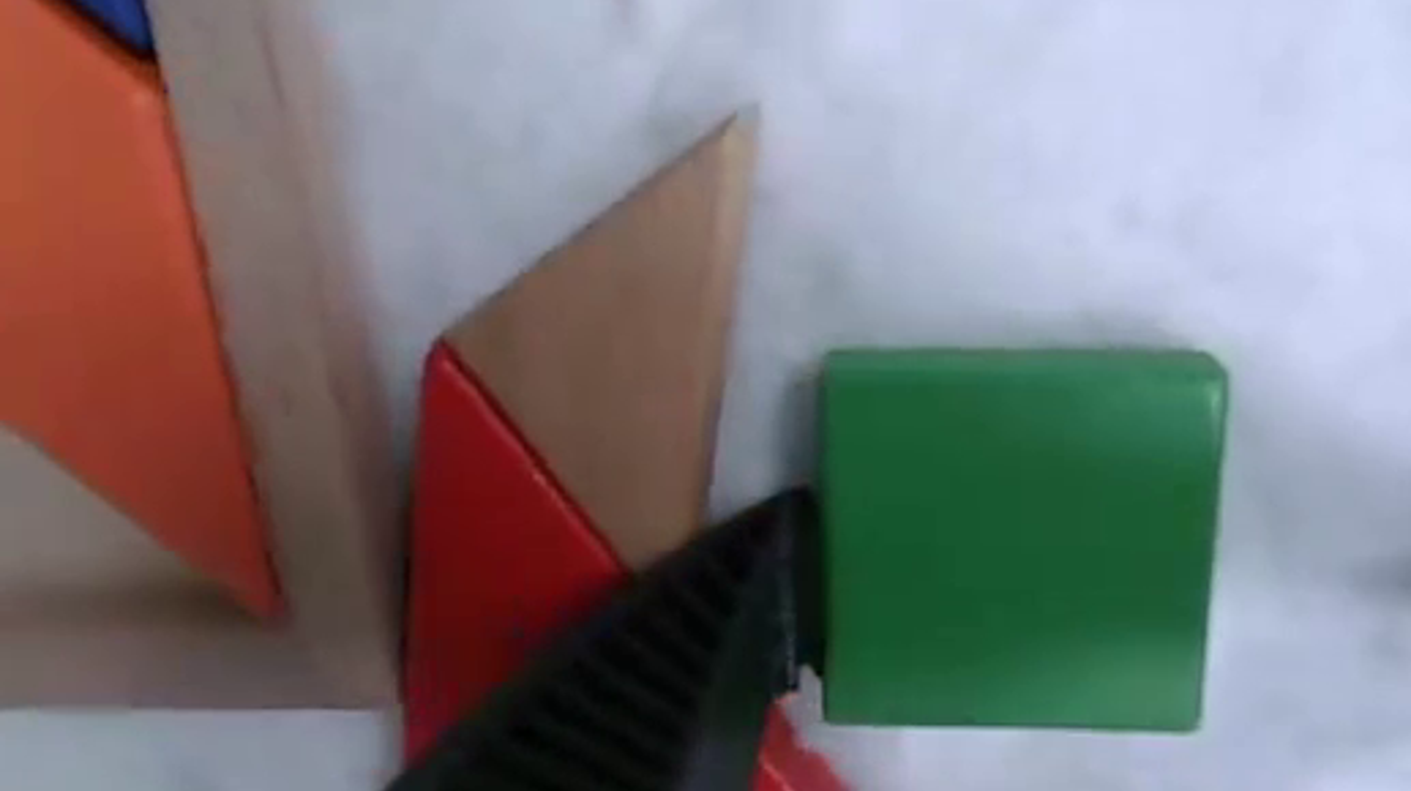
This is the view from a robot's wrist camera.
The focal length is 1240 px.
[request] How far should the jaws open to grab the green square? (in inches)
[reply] Around 1.3 in.
